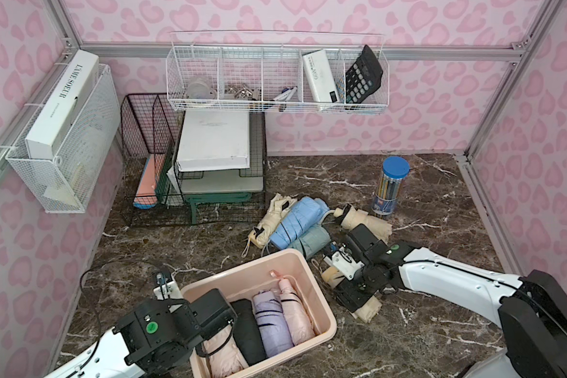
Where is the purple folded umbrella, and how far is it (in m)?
(276, 337), 0.815 m
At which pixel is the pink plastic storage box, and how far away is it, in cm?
(293, 265), 83.9 cm
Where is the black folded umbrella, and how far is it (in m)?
(249, 338), 0.814 m
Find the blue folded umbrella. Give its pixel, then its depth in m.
(306, 212), 0.992 m
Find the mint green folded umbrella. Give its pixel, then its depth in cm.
(314, 241), 97.0 cm
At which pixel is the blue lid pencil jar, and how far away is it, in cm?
(395, 169), 91.4 cm
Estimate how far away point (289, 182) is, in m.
1.161
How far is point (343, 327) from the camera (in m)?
0.868
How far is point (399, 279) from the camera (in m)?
0.624
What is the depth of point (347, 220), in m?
1.005
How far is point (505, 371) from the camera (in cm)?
53.2
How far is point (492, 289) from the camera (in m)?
0.492
